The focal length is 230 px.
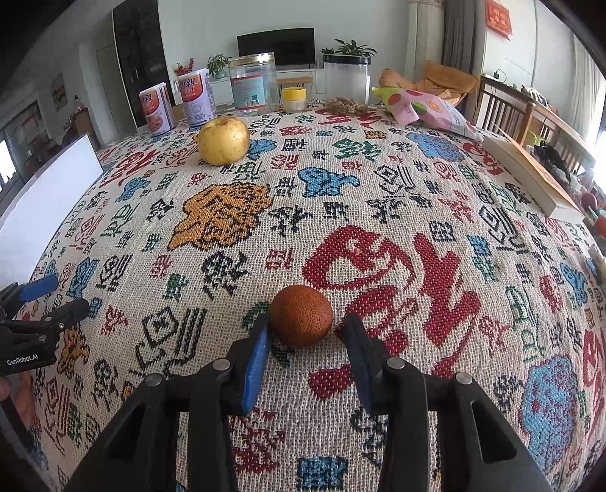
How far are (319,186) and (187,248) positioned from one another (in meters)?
0.128

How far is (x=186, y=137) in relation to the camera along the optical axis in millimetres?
343

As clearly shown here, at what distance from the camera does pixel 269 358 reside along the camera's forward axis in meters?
0.115

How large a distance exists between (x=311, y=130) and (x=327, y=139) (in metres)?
0.042

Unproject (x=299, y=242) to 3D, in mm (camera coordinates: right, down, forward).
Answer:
(-5, -13, 165)

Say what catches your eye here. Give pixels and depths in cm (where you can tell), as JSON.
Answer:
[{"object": "tablecloth", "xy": [379, 226], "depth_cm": 17.1}, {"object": "clear jar", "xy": [252, 83]}, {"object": "small brown fruit", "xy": [302, 316], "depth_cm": 10.5}]

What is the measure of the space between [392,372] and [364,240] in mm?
110

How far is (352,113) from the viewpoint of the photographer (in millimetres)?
351

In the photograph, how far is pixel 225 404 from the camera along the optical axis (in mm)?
61

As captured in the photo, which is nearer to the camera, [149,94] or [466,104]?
[149,94]

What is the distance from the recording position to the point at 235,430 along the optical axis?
89 millimetres

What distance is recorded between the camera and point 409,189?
205 millimetres

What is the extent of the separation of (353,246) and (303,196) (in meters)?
0.071

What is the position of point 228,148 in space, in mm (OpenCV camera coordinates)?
(-85, -122, 224)

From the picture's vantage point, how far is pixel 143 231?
0.593 feet

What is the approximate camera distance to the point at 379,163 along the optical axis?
0.231 meters

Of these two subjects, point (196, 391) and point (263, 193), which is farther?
point (263, 193)

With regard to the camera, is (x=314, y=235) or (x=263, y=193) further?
(x=263, y=193)
